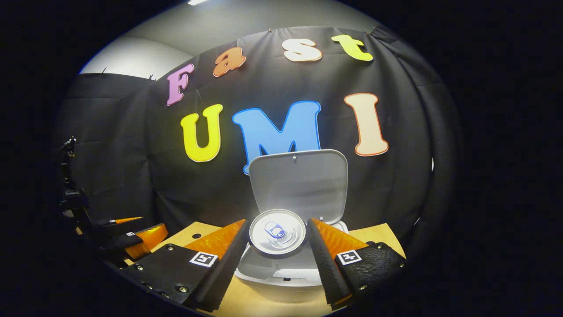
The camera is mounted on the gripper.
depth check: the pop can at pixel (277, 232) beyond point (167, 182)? No.
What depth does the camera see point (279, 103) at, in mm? ~492 mm.
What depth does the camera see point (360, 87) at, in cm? ~42.3 cm.
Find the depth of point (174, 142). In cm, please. ~59.7 cm.
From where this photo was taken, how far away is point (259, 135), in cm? ~51.6 cm.
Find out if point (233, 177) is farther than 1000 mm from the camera No.
